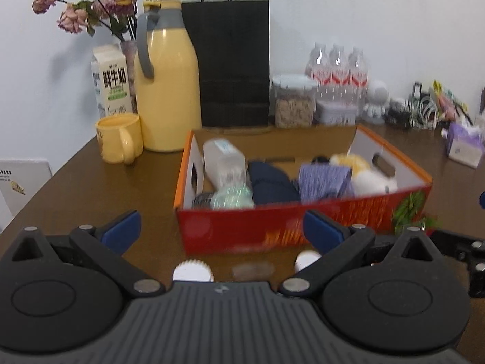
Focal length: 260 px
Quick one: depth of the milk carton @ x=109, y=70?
534mm or so.
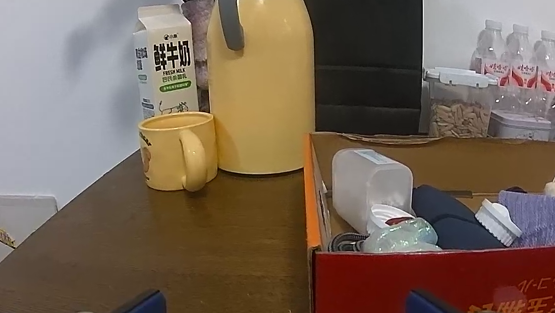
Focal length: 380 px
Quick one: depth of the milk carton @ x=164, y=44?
489mm or so.
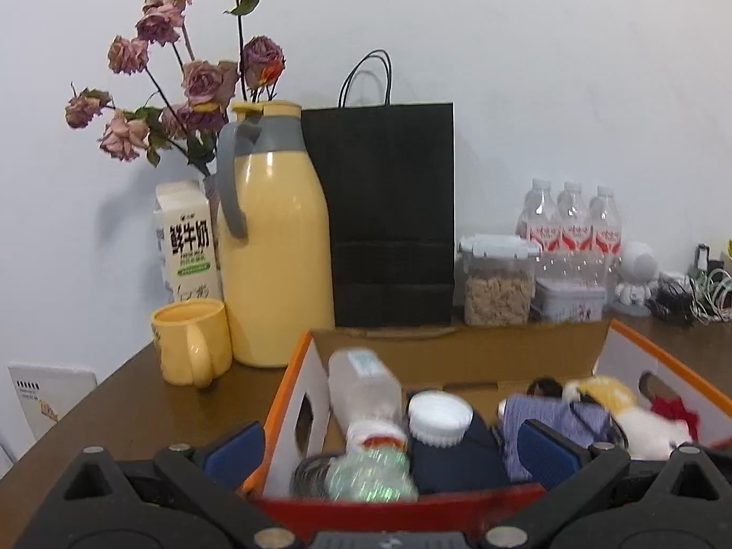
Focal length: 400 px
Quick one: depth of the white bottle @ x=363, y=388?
277mm or so.
